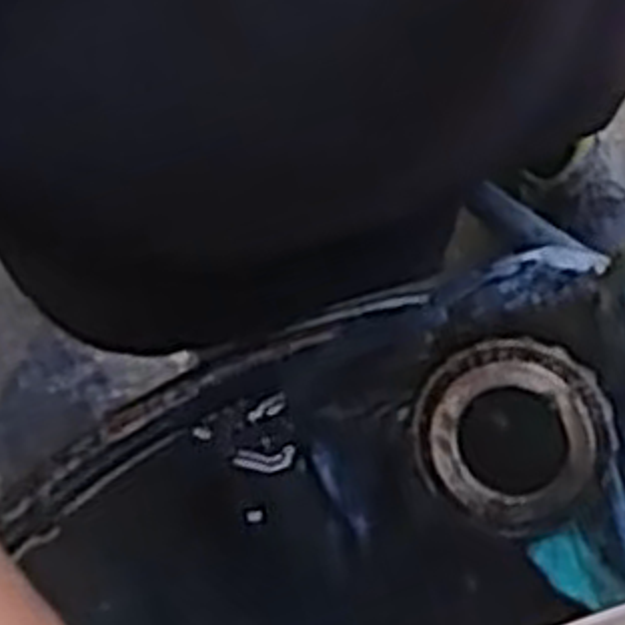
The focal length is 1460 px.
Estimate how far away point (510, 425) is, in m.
0.51
